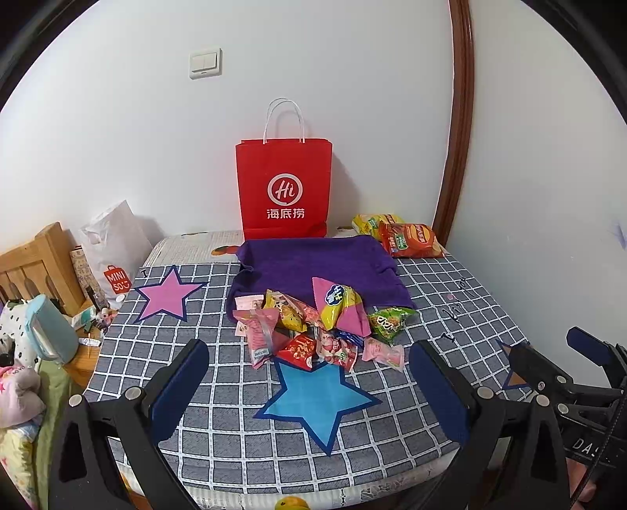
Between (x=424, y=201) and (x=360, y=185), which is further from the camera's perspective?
(x=424, y=201)

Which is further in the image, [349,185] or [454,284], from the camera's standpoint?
[349,185]

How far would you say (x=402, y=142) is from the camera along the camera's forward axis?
645 millimetres

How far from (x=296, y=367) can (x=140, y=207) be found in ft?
2.22

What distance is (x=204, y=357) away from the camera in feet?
0.32

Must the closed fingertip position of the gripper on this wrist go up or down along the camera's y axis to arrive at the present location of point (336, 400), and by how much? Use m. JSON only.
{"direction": "down", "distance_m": 0.146}

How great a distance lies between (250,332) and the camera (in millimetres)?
359

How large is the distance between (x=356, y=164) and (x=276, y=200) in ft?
0.94

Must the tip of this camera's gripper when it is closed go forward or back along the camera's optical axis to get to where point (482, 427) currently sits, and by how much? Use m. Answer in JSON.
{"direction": "back", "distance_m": 0.084}

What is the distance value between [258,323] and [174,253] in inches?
16.28

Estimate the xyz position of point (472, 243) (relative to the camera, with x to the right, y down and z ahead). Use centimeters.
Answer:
(56.5, -10.1, 69.1)

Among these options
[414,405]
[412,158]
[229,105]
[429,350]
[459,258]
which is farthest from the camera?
[459,258]

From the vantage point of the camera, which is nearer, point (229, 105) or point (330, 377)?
point (330, 377)

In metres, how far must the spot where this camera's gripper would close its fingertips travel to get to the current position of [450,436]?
0.09

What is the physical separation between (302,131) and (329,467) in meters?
0.73

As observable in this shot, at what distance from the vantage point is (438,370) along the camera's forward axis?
79 millimetres

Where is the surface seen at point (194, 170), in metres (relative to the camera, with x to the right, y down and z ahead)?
(-0.331, -0.292, 0.591)

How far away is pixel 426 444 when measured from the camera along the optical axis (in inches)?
9.39

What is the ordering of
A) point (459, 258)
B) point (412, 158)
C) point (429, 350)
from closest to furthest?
point (429, 350) → point (412, 158) → point (459, 258)

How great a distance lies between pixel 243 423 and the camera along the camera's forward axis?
0.27m

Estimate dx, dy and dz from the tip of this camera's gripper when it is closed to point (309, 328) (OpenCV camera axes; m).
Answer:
(0.000, 0.063, 0.283)

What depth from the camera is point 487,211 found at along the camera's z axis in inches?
23.60

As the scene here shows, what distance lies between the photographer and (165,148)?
530mm

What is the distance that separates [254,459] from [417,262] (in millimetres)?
583

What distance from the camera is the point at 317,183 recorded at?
0.56 m

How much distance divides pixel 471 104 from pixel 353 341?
2.749ft

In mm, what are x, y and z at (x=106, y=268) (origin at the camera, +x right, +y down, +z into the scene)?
(-613, -12, 533)
